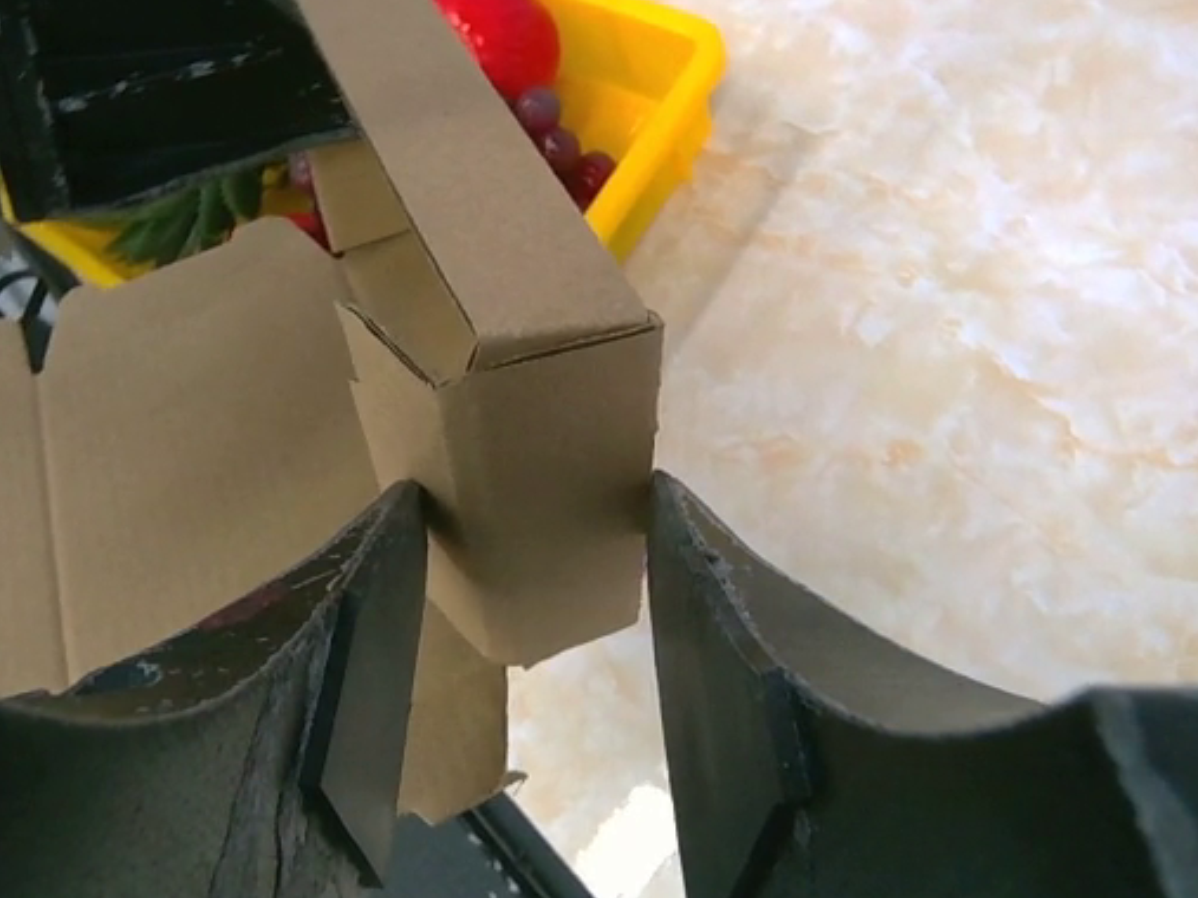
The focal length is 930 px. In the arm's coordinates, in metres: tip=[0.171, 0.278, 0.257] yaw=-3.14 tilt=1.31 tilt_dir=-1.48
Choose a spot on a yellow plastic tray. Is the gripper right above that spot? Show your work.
Yellow plastic tray: at (641, 67)
Spot straight below the gripper: (536, 497)
Gap right in the image ≈ -0.023 m, ignoring height (the point only appears right of the landing spot because of the viewpoint)
Gap up in the image ≈ 0.271 m
Image right, in the arm's axes = (cos(yaw), sin(yaw)) = (cos(-3.14), sin(-3.14)) = (-1.000, -0.002)
Image up, in the arm's axes = (-sin(yaw), cos(yaw)) = (0.002, -1.000)
Move = gap right * image right + gap up * image up = -0.023 * (-1.000, -0.002) + 0.271 * (0.002, -1.000) = (0.024, -0.271) m
Target = tip + move = (0.171, 0.278) + (0.024, -0.271) = (0.195, 0.007) m
Distance to move = sqrt(0.024^2 + (-0.271)^2) = 0.272 m
Lined up (within 0.02 m)? 0.272 >= 0.02, so no
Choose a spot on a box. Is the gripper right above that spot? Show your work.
Box: at (220, 405)
Spot straight below the gripper: (536, 497)
Gap right in the image ≈ -0.088 m
Gap up in the image ≈ 0.038 m
Image right, in the arm's axes = (cos(yaw), sin(yaw)) = (cos(-3.14), sin(-3.14)) = (-1.000, -0.002)
Image up, in the arm's axes = (-sin(yaw), cos(yaw)) = (0.002, -1.000)
Move = gap right * image right + gap up * image up = -0.088 * (-1.000, -0.002) + 0.038 * (0.002, -1.000) = (0.088, -0.038) m
Target = tip + move = (0.171, 0.278) + (0.088, -0.038) = (0.259, 0.240) m
Distance to move = sqrt(0.088^2 + (-0.038)^2) = 0.096 m
Lined up (within 0.02 m)? 0.096 >= 0.02, so no
